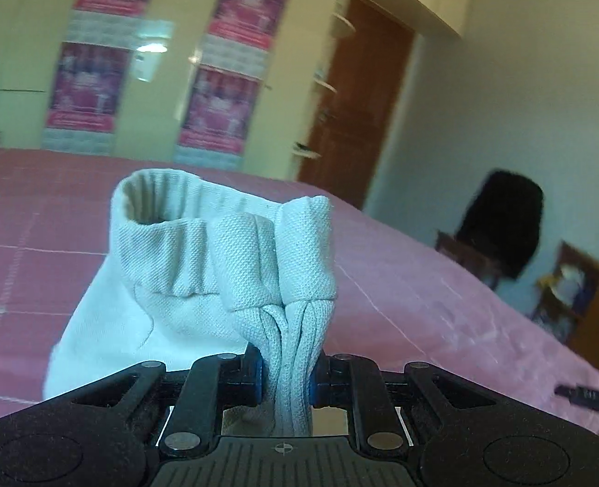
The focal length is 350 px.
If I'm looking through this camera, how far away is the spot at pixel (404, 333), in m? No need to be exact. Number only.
0.5

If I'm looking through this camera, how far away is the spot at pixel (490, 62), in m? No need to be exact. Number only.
2.2

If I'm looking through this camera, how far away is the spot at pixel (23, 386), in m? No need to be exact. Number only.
0.2

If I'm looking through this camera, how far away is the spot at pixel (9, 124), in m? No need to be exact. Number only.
1.2

